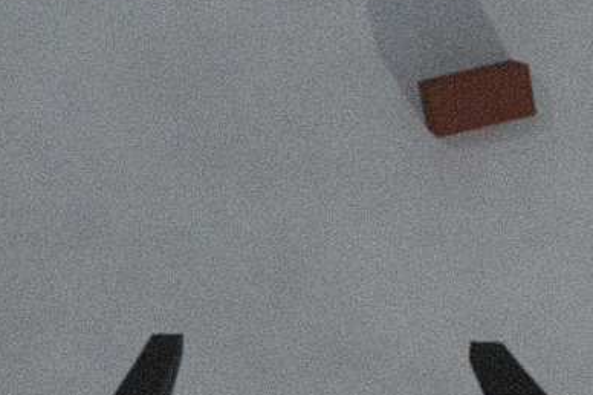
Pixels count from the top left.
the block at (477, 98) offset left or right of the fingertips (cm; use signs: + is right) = +6.4
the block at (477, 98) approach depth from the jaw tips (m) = 0.113
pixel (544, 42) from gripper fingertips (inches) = 6.9
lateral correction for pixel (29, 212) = left
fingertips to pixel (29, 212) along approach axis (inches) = 5.2
